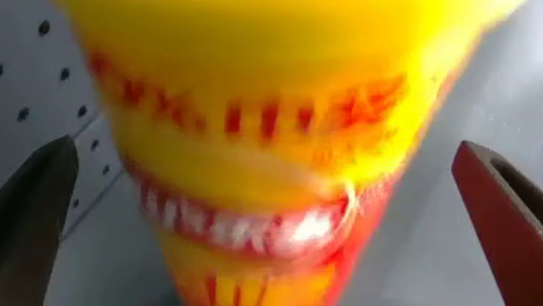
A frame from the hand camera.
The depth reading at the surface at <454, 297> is twenty-four centimetres.
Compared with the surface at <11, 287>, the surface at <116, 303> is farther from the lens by fifteen centimetres.
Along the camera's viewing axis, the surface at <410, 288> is twenty-four centimetres out.
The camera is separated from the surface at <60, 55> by twenty-one centimetres.
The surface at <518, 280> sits ten centimetres from the camera.
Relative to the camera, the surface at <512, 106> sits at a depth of thirty-one centimetres.
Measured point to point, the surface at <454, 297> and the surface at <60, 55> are twenty-two centimetres apart.
